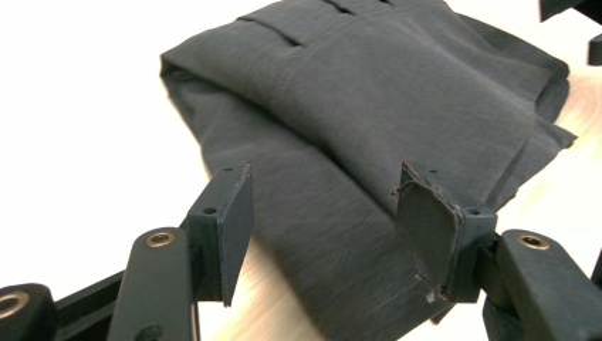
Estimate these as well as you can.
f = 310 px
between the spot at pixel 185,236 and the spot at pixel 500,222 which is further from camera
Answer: The spot at pixel 500,222.
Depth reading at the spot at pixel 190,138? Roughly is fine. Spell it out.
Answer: Seven inches.
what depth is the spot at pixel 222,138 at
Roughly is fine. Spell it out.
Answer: Seven inches.
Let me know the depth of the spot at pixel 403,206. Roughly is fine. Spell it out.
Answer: Four inches.
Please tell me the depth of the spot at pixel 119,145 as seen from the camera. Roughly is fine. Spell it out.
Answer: Seven inches.
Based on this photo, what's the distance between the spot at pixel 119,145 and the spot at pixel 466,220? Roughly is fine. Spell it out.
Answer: Seven inches.
